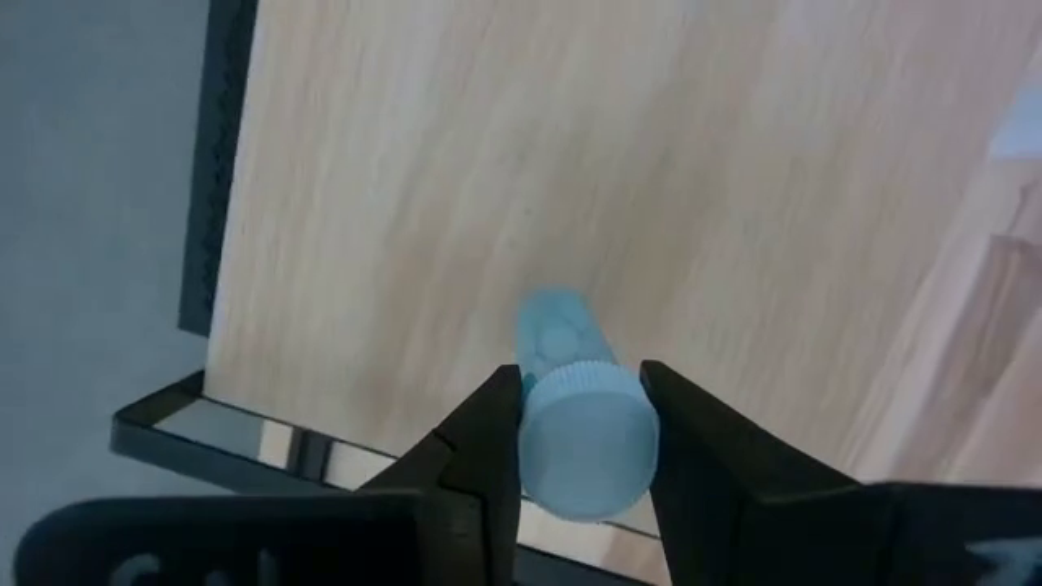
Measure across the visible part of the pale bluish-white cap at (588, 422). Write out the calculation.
Real size: about 2.6 cm
Endpoints: (588, 362), (588, 520)
Size in the image = 520 - 362 = 158 px
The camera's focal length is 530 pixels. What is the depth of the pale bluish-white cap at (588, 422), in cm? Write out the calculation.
Distance = focal length * real size / size in the image = 530 * 2.6 / 158 = 8.7 cm
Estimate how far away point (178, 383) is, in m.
0.168
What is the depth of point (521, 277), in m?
0.152
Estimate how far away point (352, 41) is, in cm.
14.1
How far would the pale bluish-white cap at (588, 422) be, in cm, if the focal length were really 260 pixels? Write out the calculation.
Distance = focal length * real size / size in the image = 260 * 2.6 / 158 = 4.3 cm
